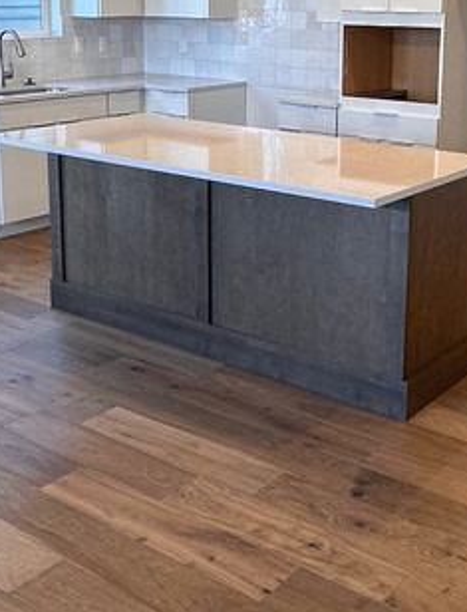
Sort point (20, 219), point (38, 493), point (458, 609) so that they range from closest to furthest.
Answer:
1. point (458, 609)
2. point (38, 493)
3. point (20, 219)

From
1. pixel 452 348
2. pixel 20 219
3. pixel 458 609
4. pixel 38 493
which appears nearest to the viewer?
pixel 458 609

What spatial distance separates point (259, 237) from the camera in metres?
3.48

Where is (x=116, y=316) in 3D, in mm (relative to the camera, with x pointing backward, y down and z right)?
(-4092, 34, -522)

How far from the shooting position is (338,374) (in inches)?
133

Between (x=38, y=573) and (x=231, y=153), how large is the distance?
171cm

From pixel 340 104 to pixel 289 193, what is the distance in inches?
83.1

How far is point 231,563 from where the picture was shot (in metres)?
2.53

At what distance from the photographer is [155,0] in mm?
6161

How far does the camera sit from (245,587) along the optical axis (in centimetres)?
243

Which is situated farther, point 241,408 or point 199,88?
point 199,88

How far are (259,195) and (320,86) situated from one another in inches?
102

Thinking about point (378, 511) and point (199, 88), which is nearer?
point (378, 511)

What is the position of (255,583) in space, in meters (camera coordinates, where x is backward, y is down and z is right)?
(-2.45, 0.70, 0.06)

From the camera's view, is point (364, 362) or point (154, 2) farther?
point (154, 2)

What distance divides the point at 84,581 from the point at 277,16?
4340 millimetres

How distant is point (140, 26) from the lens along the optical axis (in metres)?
6.64

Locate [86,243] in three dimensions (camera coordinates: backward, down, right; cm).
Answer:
(-413, -30, -67)

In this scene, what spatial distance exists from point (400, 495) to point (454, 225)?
3.48ft

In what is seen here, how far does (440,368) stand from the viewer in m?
3.40

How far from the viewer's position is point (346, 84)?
5004 mm

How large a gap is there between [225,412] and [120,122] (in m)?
1.68

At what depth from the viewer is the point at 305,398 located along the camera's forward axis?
344 cm
